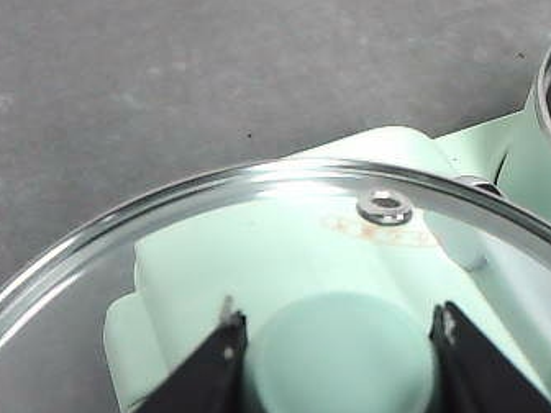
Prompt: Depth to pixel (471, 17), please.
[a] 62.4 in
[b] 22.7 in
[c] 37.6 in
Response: b

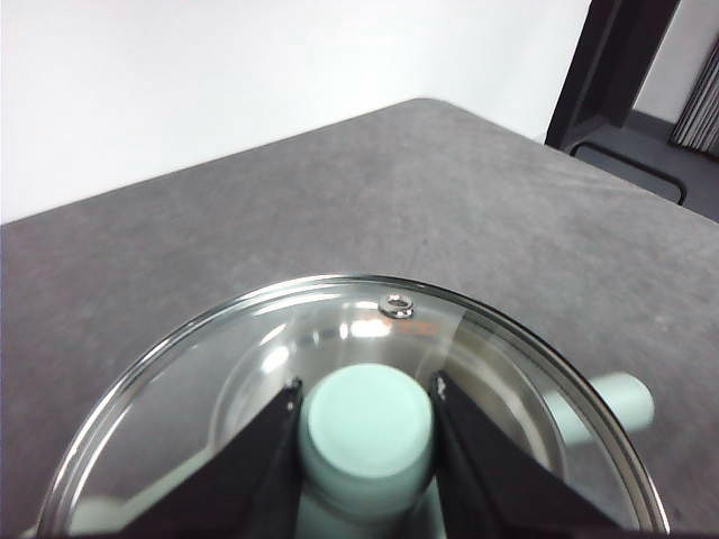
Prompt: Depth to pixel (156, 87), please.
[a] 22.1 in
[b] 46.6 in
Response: a

